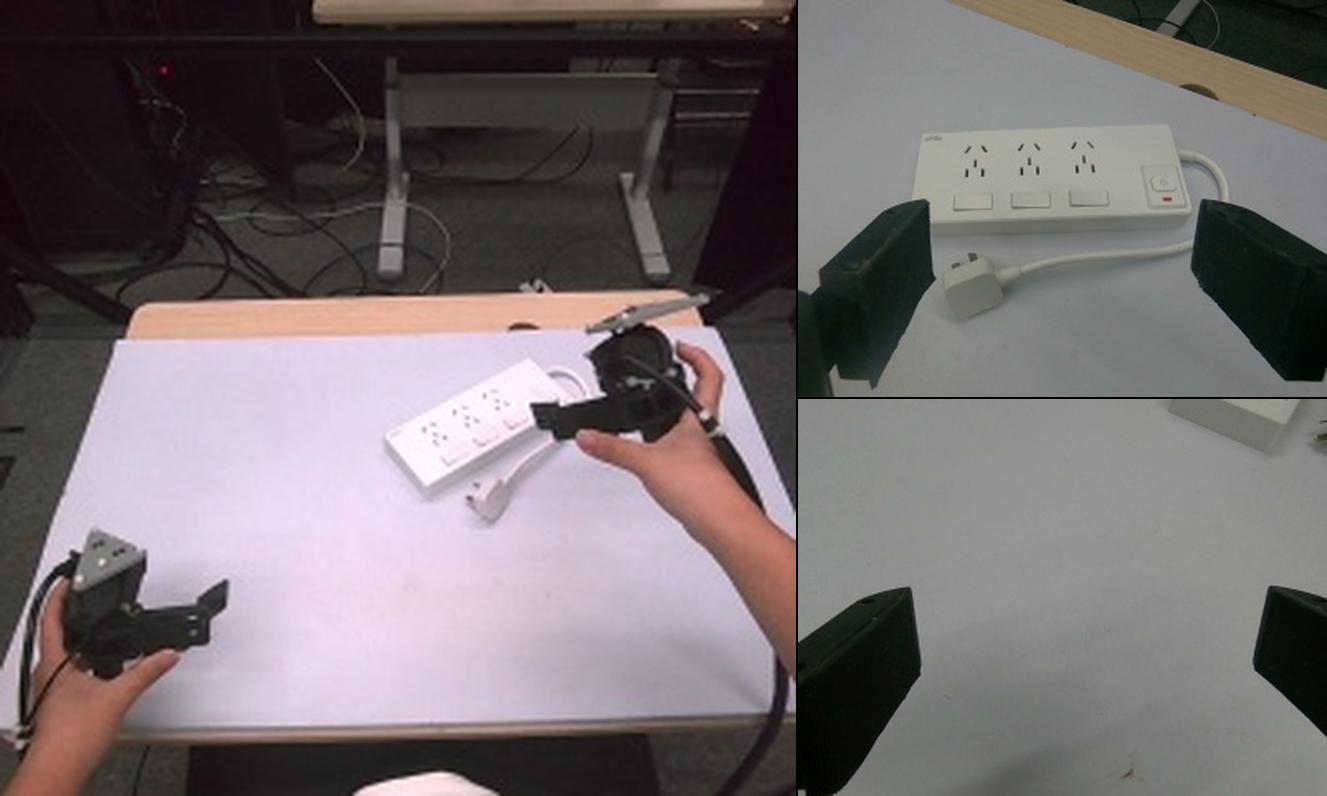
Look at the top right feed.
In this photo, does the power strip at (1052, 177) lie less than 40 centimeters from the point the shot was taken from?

Yep

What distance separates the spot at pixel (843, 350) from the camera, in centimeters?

6

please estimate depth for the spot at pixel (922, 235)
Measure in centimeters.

9

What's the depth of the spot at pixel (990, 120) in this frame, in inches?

13

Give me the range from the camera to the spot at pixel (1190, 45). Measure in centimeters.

44

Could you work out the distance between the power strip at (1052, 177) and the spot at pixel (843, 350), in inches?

9

